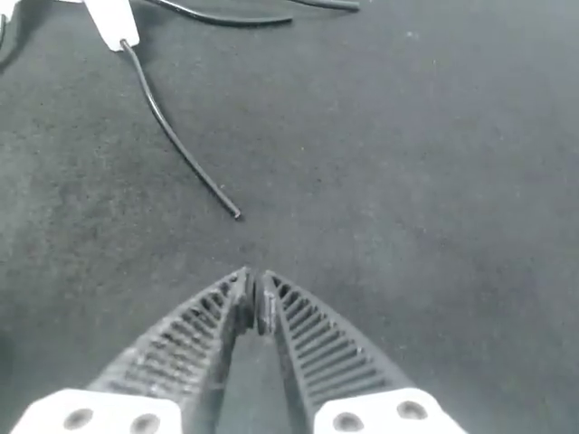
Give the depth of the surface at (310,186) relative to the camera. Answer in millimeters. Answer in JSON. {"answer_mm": 206}
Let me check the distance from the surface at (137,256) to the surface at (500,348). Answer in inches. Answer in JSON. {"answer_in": 6.4}
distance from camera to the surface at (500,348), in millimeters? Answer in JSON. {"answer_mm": 178}
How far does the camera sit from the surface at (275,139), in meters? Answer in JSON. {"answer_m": 0.218}
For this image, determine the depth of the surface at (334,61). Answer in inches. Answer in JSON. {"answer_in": 9.7}
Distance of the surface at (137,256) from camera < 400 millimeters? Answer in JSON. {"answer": true}
